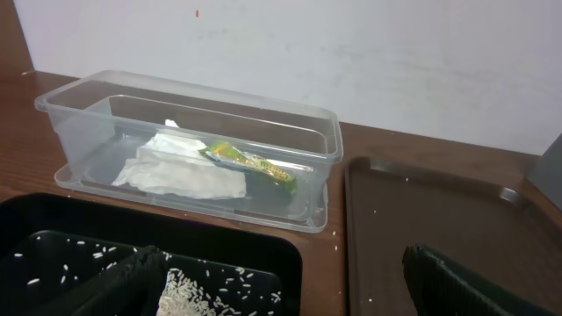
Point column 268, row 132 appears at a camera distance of 0.41 metres.
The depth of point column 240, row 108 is 0.40 metres.
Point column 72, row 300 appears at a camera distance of 0.06 metres.
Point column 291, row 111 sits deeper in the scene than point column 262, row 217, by 0.06 metres.
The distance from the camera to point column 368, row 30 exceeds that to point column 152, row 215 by 0.27 metres.
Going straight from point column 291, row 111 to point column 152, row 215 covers 0.22 metres.
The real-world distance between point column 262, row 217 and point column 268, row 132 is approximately 0.13 metres.
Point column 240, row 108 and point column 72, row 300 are 0.35 metres apart.
